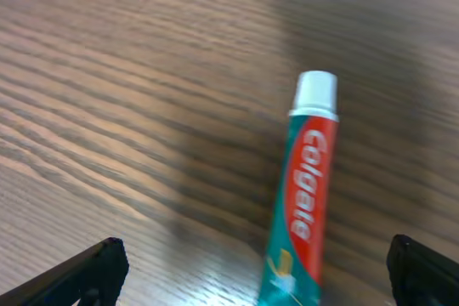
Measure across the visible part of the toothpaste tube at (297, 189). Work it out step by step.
Physical size ≈ 2.2 cm
Edges: (279, 186), (327, 194)
Size in pixels = √((327 - 279)² + (194 - 186)²) = 49 px
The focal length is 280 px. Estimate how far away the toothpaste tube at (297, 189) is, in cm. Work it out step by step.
Depth = focal length · physical size / size in pixels = 280 · 2.2 / 49 = 12.6 cm
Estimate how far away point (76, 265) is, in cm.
7.1
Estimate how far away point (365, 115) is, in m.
0.145
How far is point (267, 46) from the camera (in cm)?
15.7
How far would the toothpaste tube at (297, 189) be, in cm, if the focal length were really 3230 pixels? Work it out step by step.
Depth = focal length · physical size / size in pixels = 3230 · 2.2 / 49 = 145.0 cm
